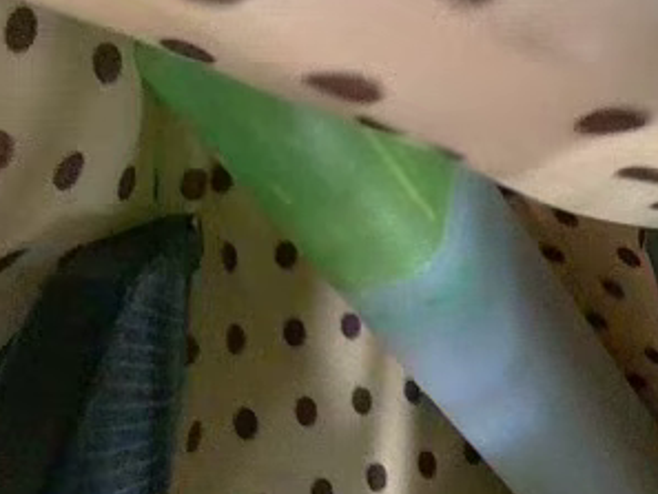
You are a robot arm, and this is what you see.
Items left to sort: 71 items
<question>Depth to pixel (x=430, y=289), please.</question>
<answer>In camera coordinates, pixel (x=430, y=289) has a depth of 94 millimeters.</answer>
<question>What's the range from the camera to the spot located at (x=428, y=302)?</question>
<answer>The distance between the lens and the spot located at (x=428, y=302) is 94 millimeters.</answer>
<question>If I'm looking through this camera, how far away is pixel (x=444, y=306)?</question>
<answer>The distance from the camera to pixel (x=444, y=306) is 95 millimeters.</answer>
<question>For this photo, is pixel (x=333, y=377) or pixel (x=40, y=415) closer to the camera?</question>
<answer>Of pixel (x=333, y=377) and pixel (x=40, y=415), the lower depth value goes to pixel (x=40, y=415).</answer>
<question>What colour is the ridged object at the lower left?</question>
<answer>black or very dark</answer>
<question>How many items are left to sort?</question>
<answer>There are 71 items left to sort.</answer>
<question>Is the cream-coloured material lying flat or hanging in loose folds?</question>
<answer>It is hanging in loose folds.</answer>
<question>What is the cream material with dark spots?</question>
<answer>polka-dot fabric</answer>
